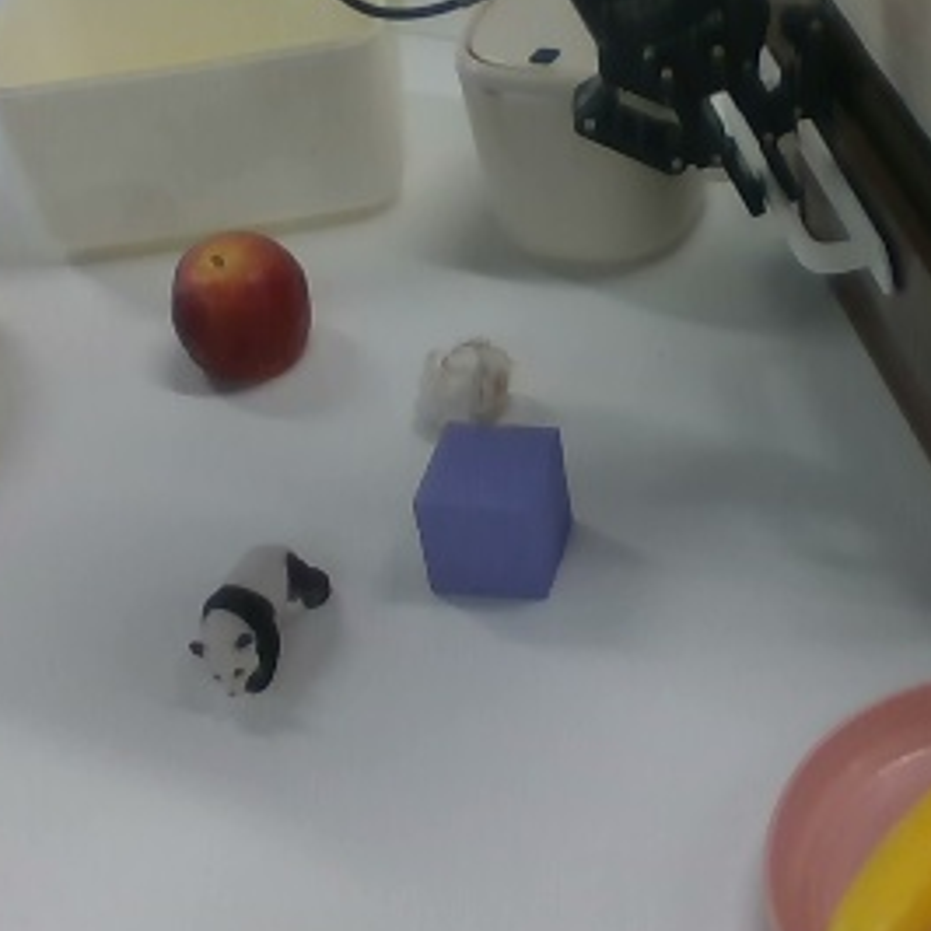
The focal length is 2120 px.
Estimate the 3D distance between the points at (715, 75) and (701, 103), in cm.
1.8
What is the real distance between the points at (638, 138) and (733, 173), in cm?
5.0
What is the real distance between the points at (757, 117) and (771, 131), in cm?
1.1
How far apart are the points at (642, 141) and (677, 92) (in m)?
0.035
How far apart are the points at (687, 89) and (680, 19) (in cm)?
5.2
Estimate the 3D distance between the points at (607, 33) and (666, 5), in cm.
3.2
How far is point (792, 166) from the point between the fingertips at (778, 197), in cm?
2.5
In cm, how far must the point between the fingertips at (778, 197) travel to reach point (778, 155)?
3.3
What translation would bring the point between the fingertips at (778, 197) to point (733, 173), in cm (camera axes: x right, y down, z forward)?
-2.3, -1.2, -2.4
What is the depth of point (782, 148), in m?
0.997
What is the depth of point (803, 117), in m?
0.979
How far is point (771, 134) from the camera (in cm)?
98.5
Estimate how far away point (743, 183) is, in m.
1.003
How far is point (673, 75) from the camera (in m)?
0.953
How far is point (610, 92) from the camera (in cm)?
97.5
